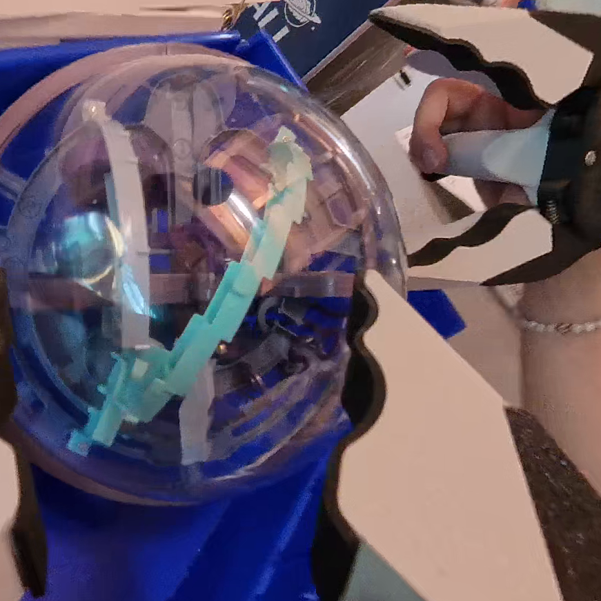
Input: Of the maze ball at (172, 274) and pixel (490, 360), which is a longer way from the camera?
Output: pixel (490, 360)
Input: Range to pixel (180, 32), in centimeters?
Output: 24.9 cm
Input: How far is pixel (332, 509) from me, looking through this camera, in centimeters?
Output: 7.4 cm
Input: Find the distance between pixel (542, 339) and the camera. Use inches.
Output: 16.6 in
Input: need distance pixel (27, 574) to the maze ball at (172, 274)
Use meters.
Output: 0.080 m
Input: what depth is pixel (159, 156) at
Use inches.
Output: 5.5 in
